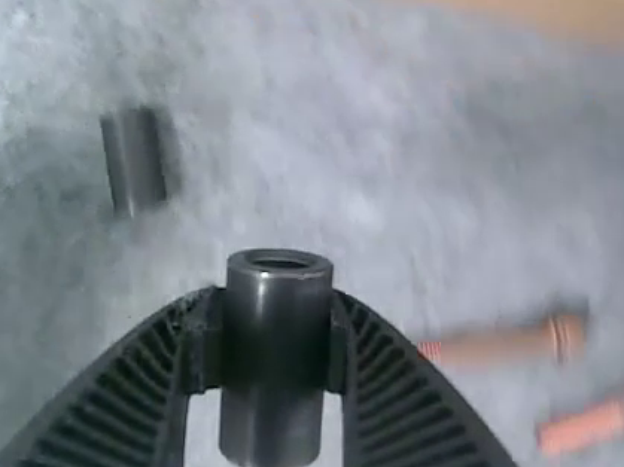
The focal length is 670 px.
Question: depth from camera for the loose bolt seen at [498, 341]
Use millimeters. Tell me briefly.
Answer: The loose bolt seen at [498, 341] is at a depth of 234 mm.

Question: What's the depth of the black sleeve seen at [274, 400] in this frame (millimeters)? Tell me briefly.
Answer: The distance from the camera to the black sleeve seen at [274, 400] is 121 mm.

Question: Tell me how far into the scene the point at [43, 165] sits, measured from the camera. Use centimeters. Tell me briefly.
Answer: The point at [43, 165] appears at a camera distance of 24.0 cm.

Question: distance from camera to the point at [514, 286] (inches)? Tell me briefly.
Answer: From where the picture was taken, the point at [514, 286] is about 9.5 in away.

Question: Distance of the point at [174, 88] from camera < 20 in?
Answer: yes

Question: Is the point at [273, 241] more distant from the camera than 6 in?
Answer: yes

